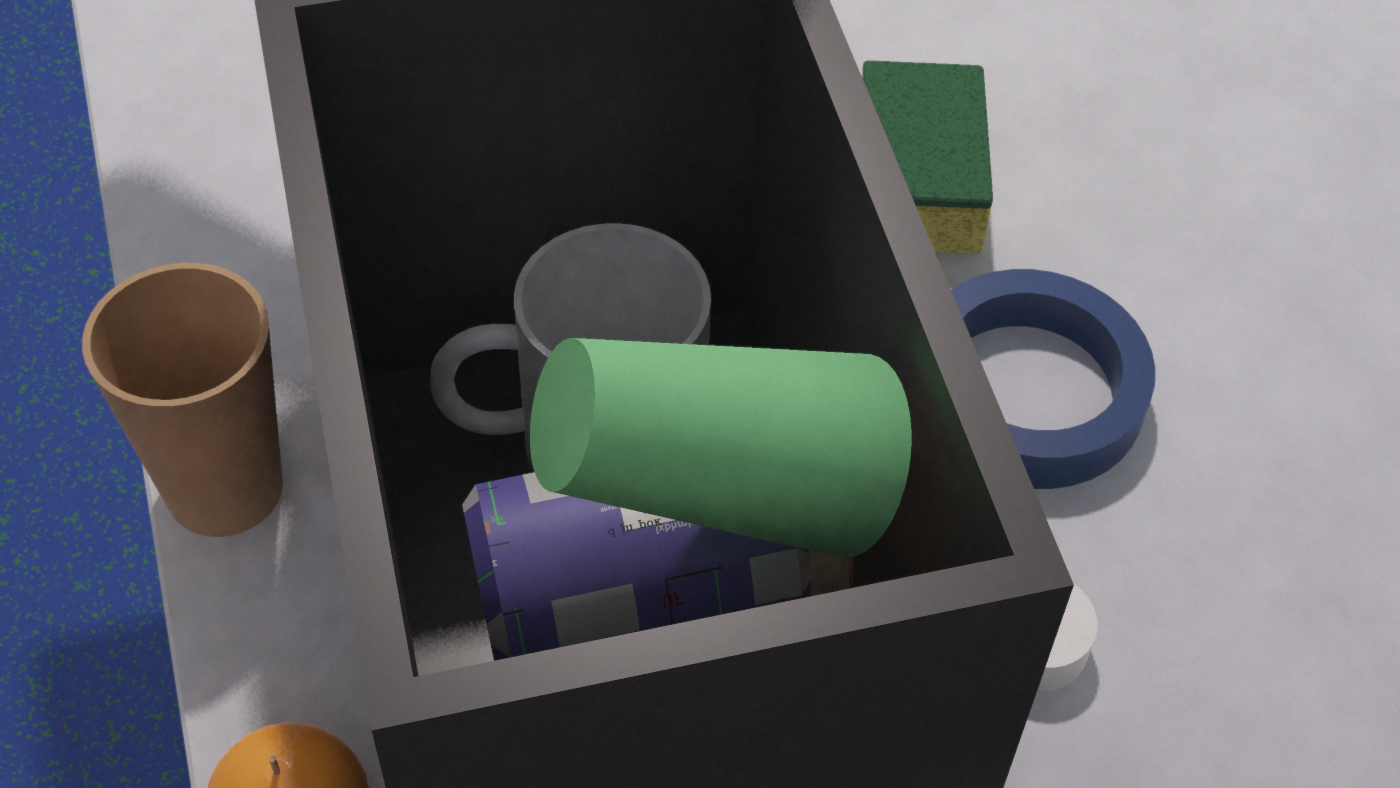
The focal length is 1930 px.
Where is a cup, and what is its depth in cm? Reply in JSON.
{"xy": [727, 438], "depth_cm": 58.8}
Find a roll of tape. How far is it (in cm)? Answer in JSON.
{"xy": [1093, 333], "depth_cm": 86.8}
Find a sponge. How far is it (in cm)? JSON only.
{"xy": [938, 144], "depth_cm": 90.2}
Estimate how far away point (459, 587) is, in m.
0.794
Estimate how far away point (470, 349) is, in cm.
76.5
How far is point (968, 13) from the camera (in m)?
1.012
